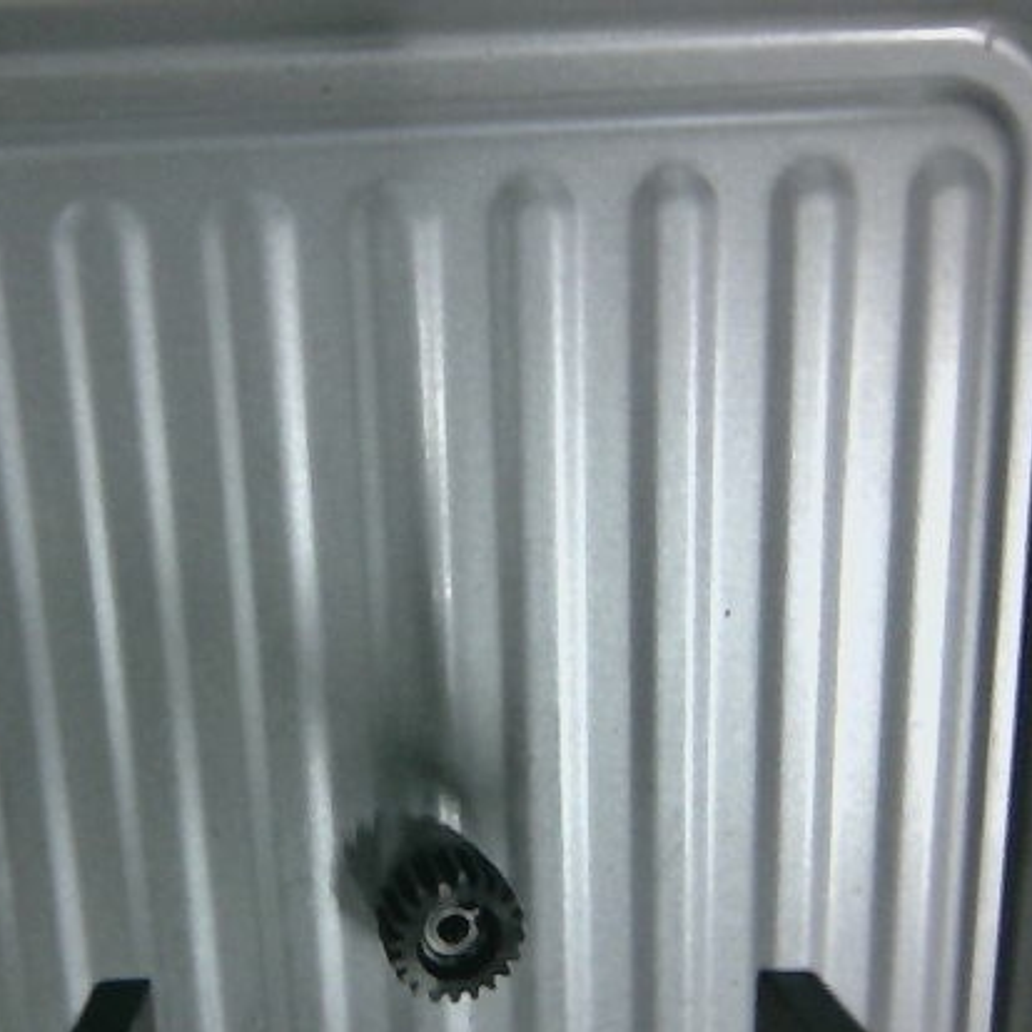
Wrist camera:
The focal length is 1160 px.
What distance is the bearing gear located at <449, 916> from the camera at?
177 mm
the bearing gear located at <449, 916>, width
21 mm
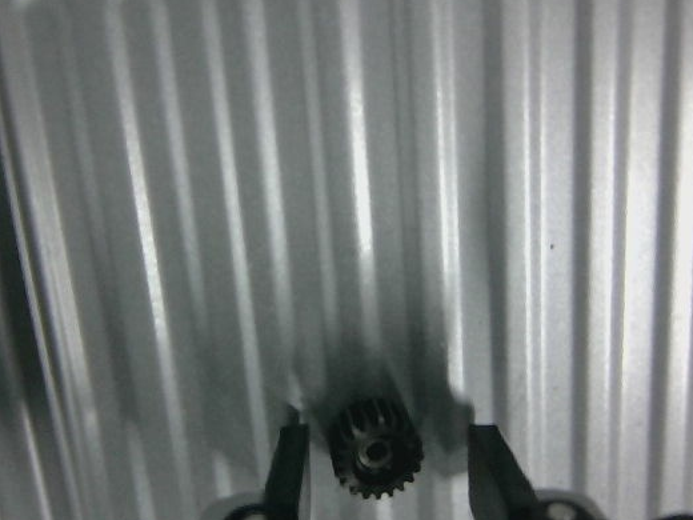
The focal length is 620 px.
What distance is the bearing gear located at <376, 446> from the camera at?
148 mm
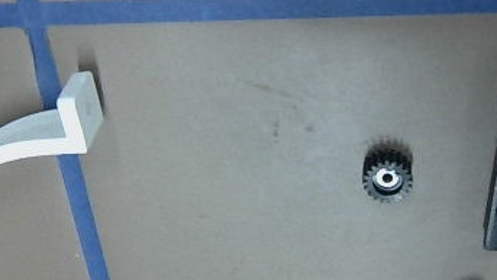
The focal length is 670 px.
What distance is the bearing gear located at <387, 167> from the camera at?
283 mm
